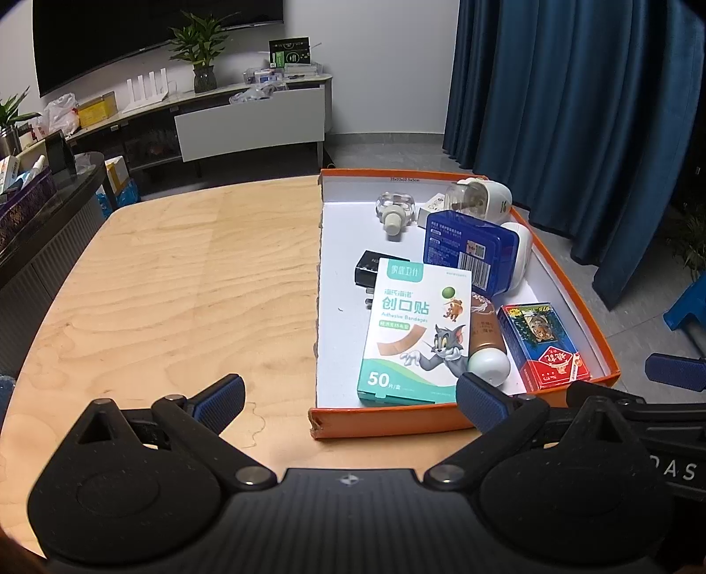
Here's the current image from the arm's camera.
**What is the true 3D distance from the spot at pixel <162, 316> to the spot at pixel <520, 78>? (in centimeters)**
About 150.7 centimeters, straight-line.

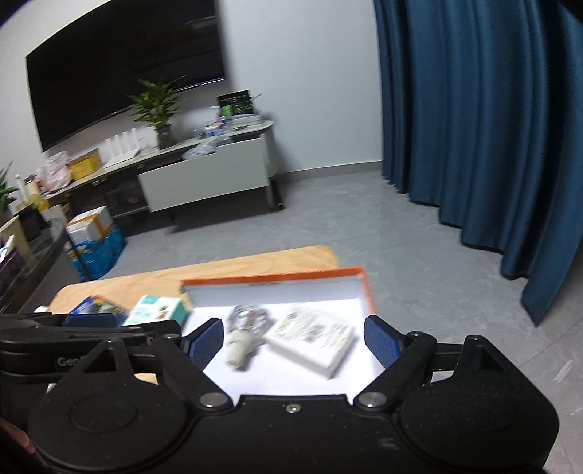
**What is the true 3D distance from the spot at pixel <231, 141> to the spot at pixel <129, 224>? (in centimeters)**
About 92.5 centimeters, straight-line.

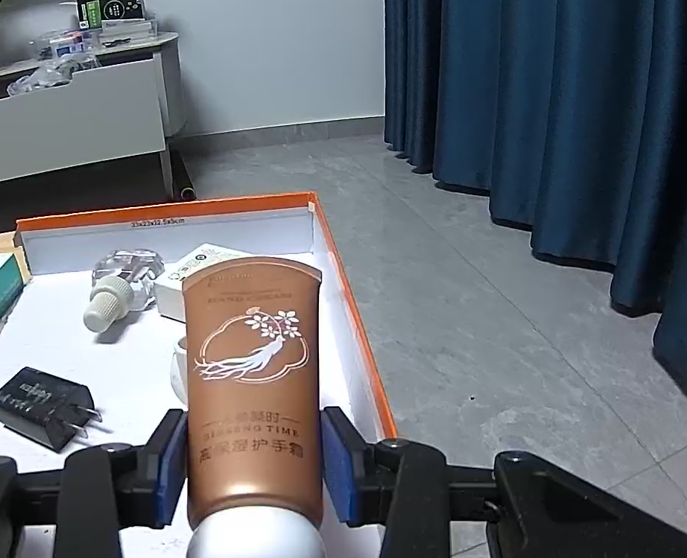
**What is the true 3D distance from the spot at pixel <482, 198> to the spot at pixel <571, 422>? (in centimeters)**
About 83.5 centimeters, straight-line.

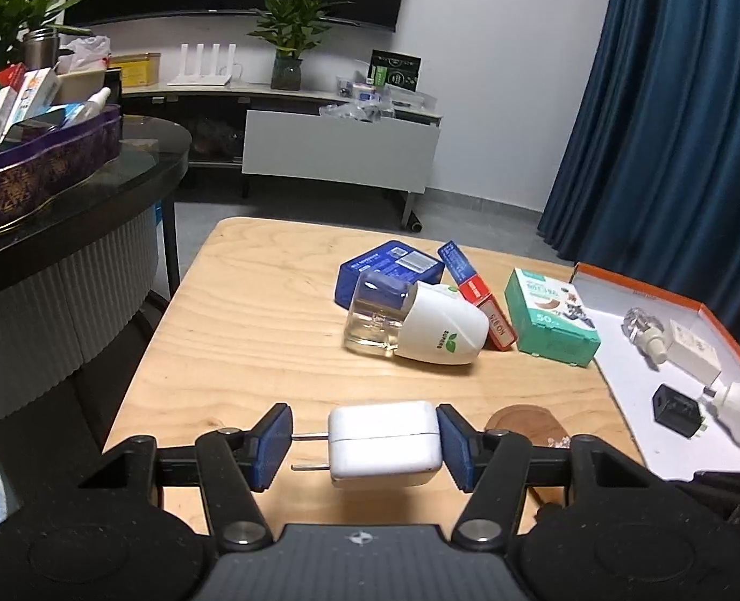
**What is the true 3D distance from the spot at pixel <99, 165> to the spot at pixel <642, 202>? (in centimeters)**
About 162.0 centimeters, straight-line.

